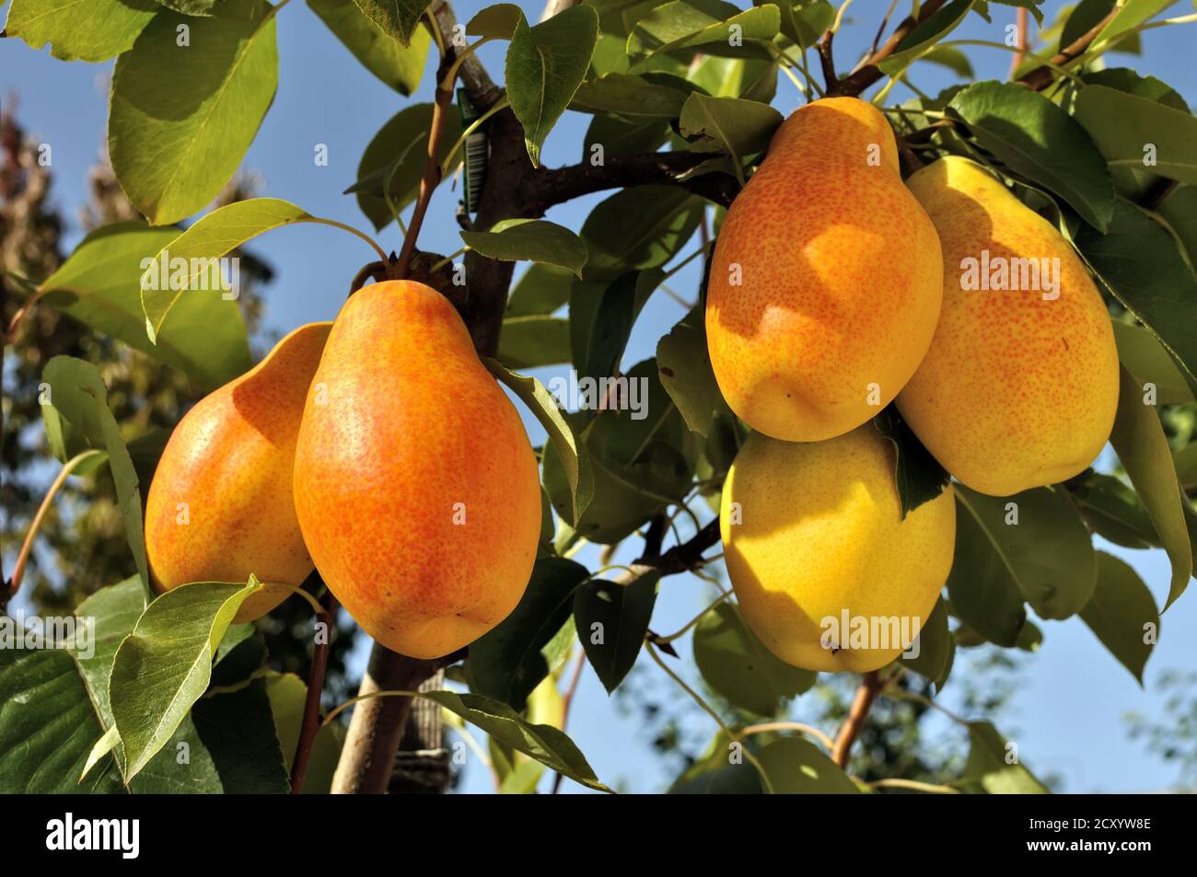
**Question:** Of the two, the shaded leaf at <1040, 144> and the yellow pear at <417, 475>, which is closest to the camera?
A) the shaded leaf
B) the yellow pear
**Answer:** B

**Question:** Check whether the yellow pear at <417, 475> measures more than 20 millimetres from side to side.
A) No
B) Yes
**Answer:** B

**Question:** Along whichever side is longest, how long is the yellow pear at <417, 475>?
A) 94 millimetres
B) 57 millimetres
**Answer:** A

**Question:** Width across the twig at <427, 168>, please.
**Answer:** 4 millimetres.

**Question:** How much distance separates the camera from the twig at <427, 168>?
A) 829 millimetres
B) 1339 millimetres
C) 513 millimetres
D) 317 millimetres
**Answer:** C

